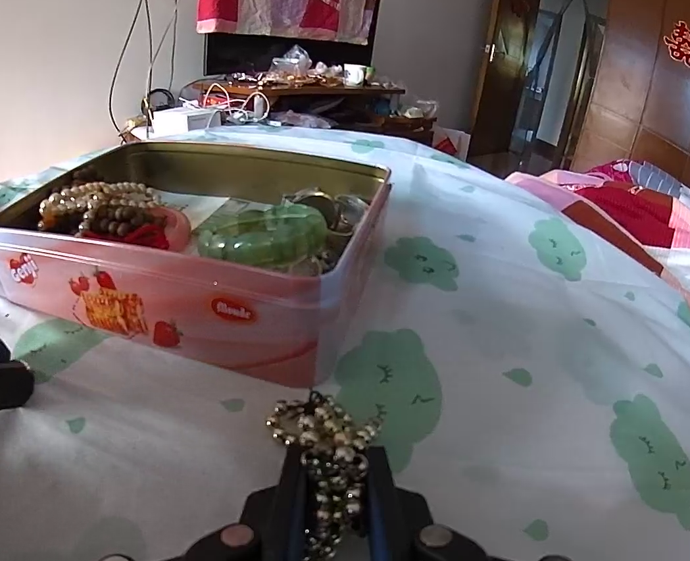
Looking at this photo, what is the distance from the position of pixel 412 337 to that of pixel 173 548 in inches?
5.10

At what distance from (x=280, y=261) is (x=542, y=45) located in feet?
14.696

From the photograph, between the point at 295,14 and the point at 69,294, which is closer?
the point at 69,294

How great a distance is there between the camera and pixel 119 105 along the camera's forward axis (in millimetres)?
1275

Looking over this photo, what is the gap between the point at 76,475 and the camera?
0.324 feet

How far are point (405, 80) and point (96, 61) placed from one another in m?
1.732

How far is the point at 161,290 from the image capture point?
13.8cm

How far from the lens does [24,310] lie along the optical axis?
16.4 cm

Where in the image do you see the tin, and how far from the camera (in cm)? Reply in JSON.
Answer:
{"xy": [185, 302], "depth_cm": 13.8}

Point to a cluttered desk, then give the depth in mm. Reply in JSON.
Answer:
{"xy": [295, 92], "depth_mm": 1337}

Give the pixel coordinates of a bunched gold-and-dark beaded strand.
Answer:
(325, 427)

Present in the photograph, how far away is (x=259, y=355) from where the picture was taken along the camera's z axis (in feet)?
0.468

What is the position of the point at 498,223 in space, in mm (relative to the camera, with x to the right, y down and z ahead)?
(120, -48, 301)

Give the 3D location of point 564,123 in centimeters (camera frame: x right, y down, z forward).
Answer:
(257.4, -198.7, 405.6)

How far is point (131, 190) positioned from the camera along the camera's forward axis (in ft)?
0.733

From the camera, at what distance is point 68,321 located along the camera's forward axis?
16.1 cm

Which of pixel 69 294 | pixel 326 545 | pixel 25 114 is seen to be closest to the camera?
pixel 326 545

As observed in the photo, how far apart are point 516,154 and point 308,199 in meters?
4.189

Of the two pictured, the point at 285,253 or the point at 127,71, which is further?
the point at 127,71

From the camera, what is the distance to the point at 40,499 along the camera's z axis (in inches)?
3.39
